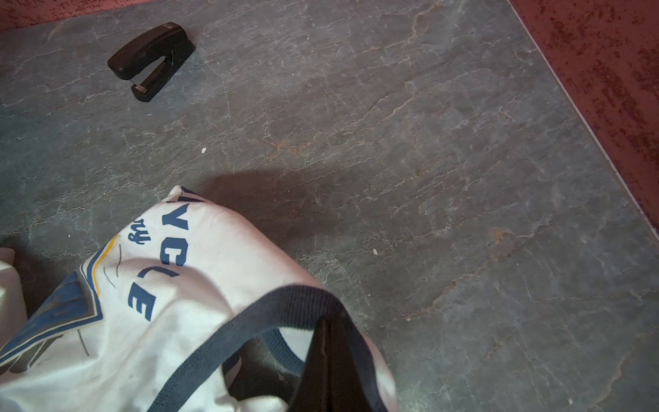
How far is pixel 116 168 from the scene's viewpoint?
0.934 feet

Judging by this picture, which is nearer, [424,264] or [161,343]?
[161,343]

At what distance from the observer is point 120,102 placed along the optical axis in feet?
1.03

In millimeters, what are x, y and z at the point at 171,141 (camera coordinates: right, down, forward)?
(-195, -70, 292)

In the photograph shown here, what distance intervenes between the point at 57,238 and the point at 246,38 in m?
0.33

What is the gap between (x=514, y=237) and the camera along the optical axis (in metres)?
0.24

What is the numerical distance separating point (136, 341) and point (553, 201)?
1.305ft

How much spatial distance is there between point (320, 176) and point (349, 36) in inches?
8.09

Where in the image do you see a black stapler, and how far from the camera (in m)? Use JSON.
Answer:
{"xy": [151, 60], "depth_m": 0.293}

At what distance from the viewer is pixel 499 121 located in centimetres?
27.6

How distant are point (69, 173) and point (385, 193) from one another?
15.18 inches

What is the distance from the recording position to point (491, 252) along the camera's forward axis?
0.23 metres

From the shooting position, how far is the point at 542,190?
0.25m

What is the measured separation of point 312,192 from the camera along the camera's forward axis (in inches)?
10.31

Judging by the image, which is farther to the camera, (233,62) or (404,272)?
(233,62)

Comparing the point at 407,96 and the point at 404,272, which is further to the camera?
the point at 407,96

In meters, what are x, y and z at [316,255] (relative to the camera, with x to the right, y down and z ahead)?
(-0.009, 0.053, 0.240)

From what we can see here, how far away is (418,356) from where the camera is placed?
0.21 m
